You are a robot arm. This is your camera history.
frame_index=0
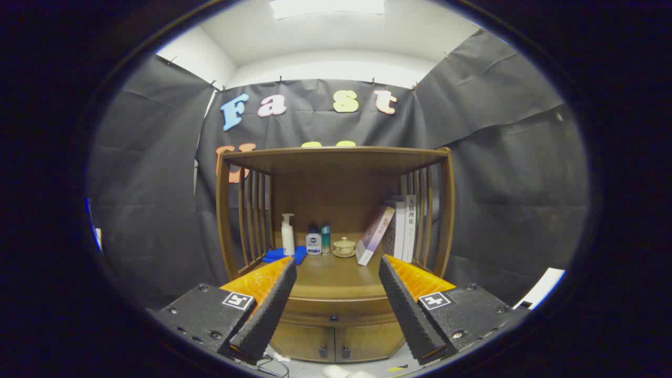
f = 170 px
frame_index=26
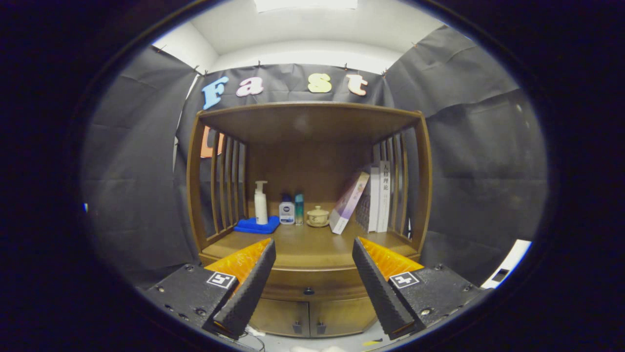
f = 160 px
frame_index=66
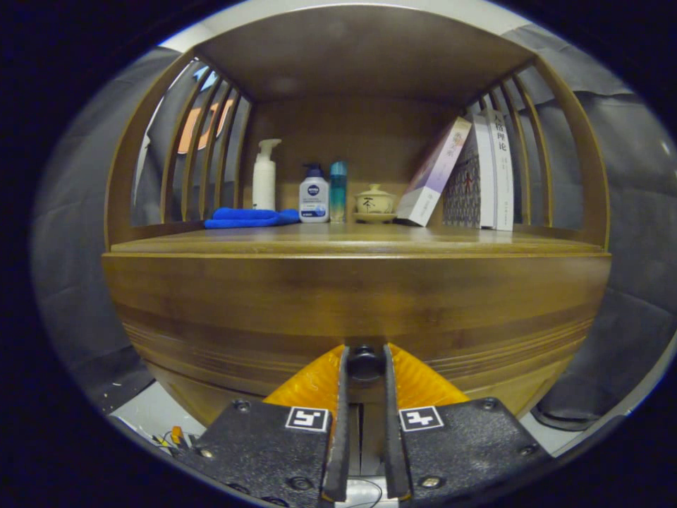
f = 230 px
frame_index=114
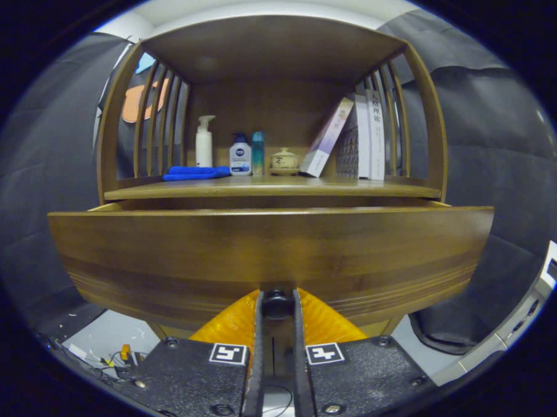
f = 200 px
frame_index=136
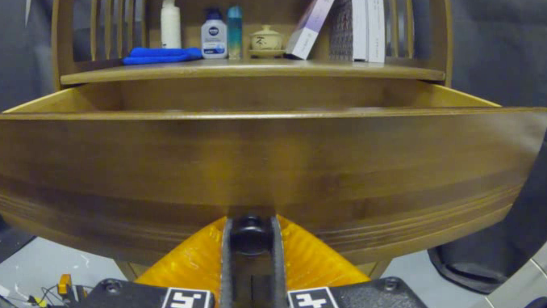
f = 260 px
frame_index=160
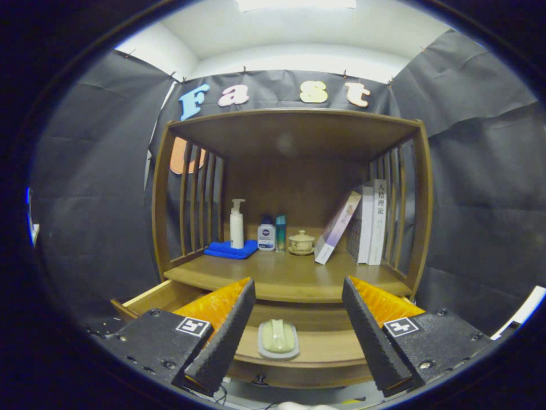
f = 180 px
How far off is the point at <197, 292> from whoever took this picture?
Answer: Close to 15.2 inches.
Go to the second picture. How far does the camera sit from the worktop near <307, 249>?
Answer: About 15.2 inches.
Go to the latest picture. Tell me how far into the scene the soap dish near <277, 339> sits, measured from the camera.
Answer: That's 9.5 inches.
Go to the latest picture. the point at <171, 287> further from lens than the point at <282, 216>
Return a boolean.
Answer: False
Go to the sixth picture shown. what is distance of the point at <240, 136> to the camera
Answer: Roughly 16.9 inches from the viewpoint.
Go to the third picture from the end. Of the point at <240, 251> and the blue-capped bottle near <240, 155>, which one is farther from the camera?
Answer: Farther: the blue-capped bottle near <240, 155>
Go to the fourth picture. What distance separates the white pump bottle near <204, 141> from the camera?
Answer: Somewhere near 20.6 inches.
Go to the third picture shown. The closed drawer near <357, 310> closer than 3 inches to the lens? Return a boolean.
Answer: False
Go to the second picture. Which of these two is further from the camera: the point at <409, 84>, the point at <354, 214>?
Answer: The point at <409, 84> is further away.
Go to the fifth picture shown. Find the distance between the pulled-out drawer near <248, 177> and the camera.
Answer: 5.9 inches, roughly.
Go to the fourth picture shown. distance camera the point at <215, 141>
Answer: Its depth is about 23.5 inches.
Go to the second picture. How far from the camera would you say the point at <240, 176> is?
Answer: 25.1 inches or so.
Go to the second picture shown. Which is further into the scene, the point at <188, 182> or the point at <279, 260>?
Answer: The point at <279, 260> lies farther out.
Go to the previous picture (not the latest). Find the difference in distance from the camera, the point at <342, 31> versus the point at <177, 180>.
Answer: About 12.8 inches further away.
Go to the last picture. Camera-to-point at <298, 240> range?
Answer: Somewhere near 21.6 inches.
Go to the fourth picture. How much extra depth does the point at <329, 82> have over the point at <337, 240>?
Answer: The point at <329, 82> is farther by 14.1 inches.
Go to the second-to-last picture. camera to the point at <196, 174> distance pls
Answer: Somewhere near 5.7 inches.
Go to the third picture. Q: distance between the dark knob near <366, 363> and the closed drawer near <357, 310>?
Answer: It comes to 1.5 inches.
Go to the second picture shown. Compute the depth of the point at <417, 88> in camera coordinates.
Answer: 30.0 inches.
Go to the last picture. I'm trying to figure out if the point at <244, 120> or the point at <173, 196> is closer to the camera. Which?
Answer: It looks like the point at <244, 120> is nearer.
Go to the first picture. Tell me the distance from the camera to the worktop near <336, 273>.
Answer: I'd estimate 18.8 inches.
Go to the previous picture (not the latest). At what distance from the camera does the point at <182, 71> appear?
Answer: It's roughly 10.6 inches from the lens.
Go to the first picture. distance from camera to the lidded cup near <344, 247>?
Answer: 24.0 inches from the camera.
